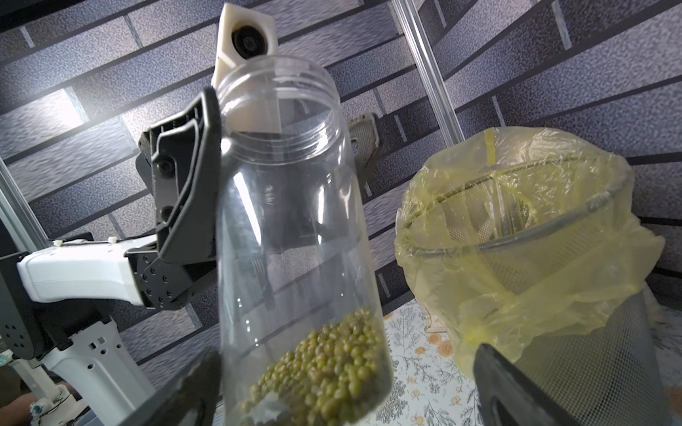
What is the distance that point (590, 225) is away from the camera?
0.209m

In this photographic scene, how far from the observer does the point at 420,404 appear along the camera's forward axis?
0.439 m

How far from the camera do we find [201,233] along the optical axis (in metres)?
0.124

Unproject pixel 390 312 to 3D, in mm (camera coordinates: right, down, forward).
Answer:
(134, 248, 714)

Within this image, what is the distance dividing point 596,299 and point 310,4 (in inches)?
29.92

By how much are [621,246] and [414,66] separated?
646 mm

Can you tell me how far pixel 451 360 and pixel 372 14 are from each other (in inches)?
30.36

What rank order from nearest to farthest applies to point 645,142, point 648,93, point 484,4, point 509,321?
point 509,321
point 648,93
point 645,142
point 484,4

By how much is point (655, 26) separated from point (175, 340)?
1.011 meters

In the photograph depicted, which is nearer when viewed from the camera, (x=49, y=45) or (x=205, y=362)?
(x=205, y=362)

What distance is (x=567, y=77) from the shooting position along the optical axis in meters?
0.428

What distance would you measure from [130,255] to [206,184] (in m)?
0.230

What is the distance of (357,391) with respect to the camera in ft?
0.257

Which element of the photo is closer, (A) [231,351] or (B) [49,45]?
(A) [231,351]

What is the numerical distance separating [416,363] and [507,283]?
36.4cm

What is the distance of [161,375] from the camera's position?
2.206 feet

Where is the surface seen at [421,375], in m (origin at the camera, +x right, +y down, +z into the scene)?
(0.147, 0.277, 0.491)

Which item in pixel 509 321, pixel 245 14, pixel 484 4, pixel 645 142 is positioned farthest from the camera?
pixel 484 4

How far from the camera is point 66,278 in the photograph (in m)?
0.298

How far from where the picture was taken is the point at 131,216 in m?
0.627

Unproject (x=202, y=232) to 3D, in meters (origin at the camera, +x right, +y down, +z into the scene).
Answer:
(-0.064, 0.008, 0.123)

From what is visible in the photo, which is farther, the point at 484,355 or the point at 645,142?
the point at 645,142

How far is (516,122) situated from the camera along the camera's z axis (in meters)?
0.552
